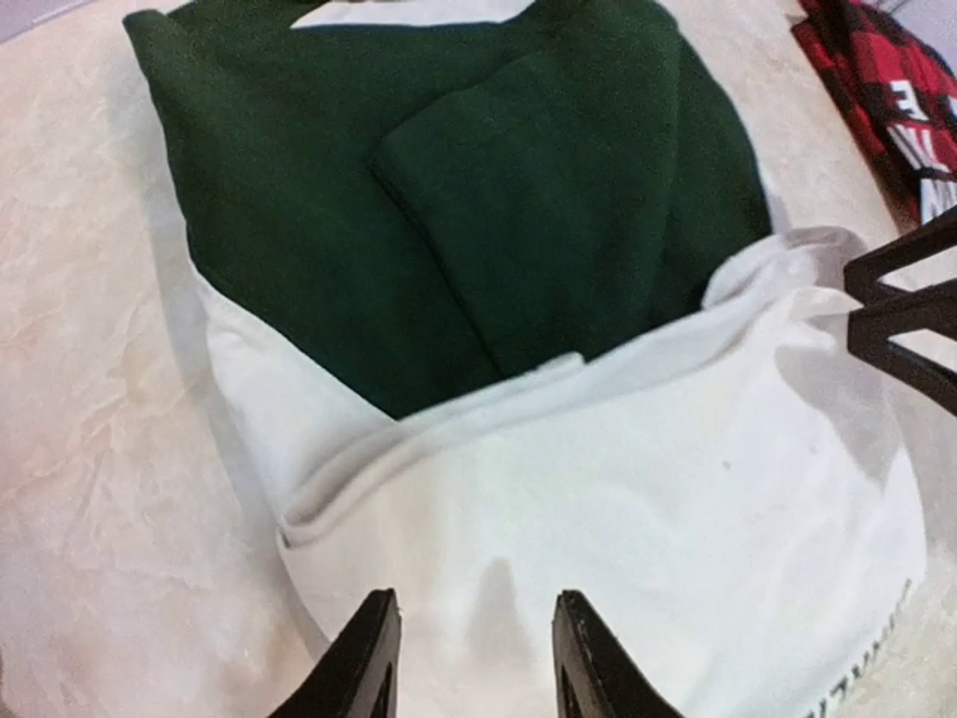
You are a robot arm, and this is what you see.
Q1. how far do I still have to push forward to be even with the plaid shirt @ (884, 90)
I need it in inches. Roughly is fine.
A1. ~10 inches

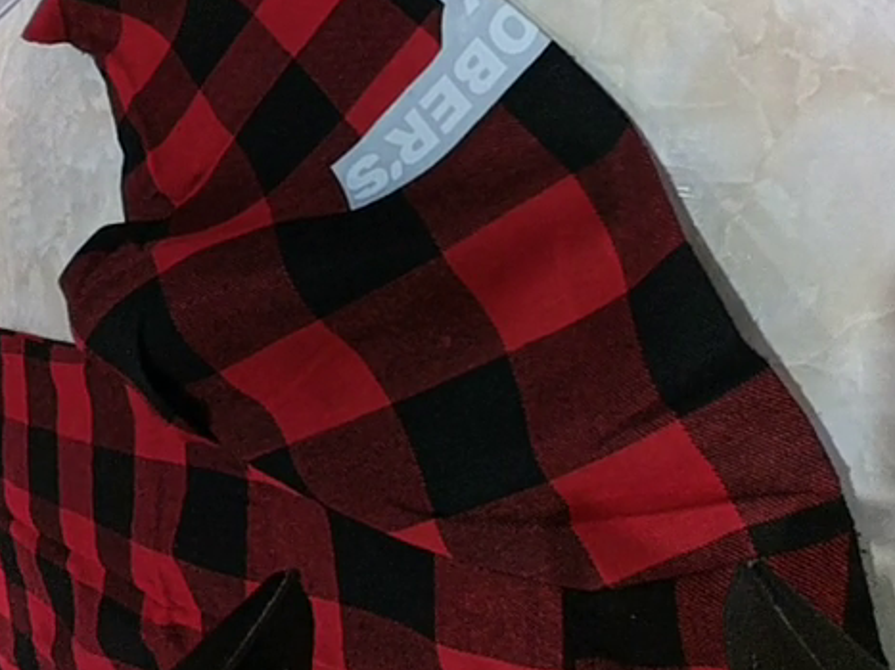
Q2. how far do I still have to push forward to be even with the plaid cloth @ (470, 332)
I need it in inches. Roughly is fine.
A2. ~3 inches

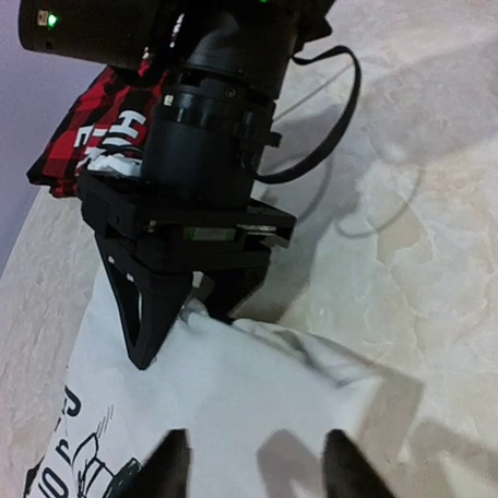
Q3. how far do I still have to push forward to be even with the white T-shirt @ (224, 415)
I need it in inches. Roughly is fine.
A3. ~2 inches

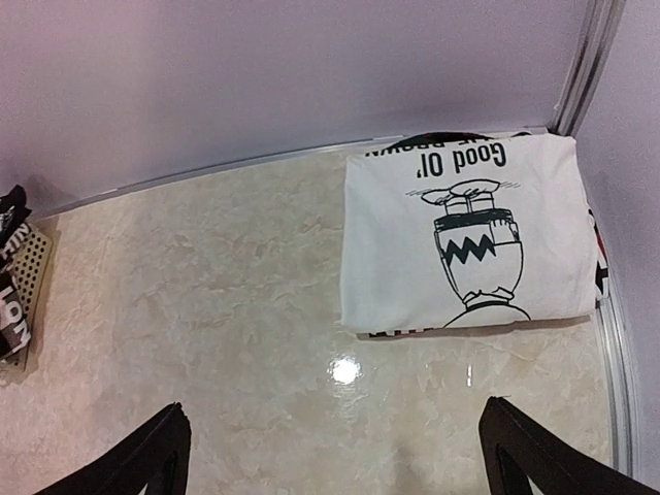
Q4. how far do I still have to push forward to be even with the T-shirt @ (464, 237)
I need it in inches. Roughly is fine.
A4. ~9 inches

